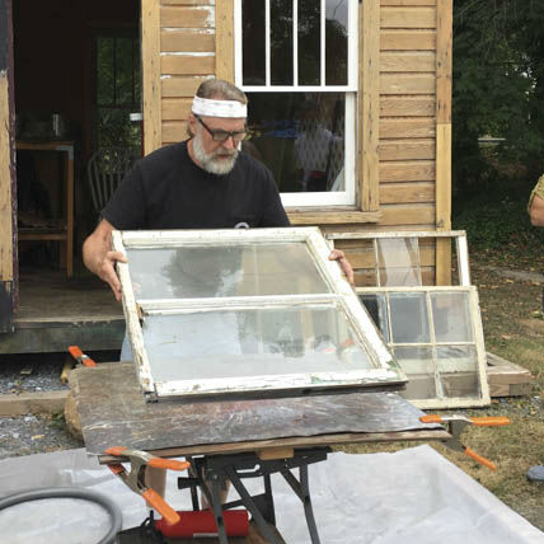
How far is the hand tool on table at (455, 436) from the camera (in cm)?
224.0
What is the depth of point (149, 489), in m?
2.00
